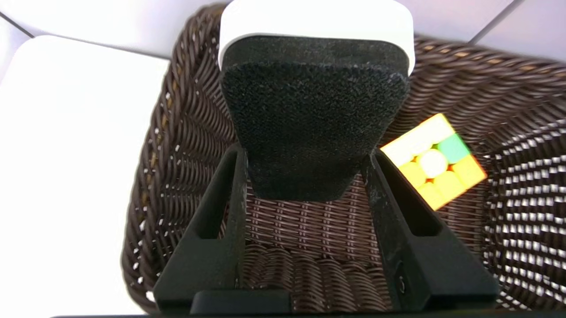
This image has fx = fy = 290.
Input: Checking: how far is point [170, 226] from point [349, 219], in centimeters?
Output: 14.9 centimeters
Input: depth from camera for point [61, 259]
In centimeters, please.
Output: 25.6 centimeters
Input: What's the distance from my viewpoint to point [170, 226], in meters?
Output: 0.181 meters
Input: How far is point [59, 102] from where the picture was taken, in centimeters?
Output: 28.8 centimeters
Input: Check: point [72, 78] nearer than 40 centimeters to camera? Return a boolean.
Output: true
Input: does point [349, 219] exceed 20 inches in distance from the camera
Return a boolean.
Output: false
